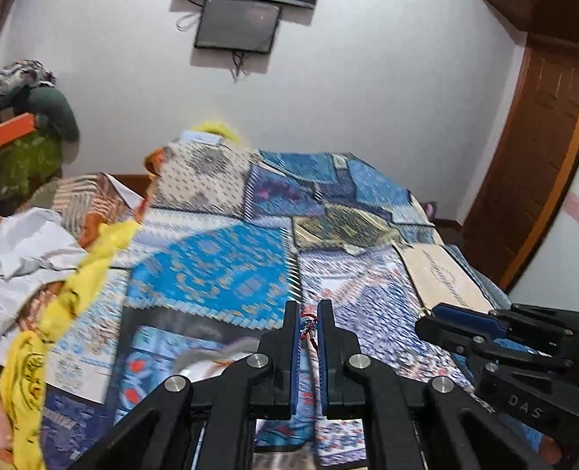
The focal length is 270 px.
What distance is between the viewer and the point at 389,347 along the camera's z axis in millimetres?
247

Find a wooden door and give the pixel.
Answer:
[540,143]

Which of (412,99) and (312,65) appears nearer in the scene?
(312,65)

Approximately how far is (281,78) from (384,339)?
1414mm

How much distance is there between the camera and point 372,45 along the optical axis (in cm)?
121.5

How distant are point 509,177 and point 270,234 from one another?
2.02m

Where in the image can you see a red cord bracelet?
(310, 326)

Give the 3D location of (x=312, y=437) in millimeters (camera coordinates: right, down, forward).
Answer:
(15, 164, 172)

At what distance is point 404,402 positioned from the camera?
0.187 ft

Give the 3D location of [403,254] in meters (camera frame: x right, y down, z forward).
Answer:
(0.190, 0.032, 0.420)

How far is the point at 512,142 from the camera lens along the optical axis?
1.46 metres

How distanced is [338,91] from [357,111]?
17.7cm

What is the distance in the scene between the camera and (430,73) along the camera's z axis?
4.407ft

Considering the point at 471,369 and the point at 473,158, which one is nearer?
the point at 471,369

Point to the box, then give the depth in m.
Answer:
[217, 359], 0.229 m

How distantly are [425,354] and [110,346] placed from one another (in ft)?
1.16

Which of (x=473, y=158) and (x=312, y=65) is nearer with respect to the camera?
(x=312, y=65)

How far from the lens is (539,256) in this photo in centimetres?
87.4

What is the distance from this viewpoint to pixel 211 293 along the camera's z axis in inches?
12.34

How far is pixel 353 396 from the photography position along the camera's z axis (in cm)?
6.6
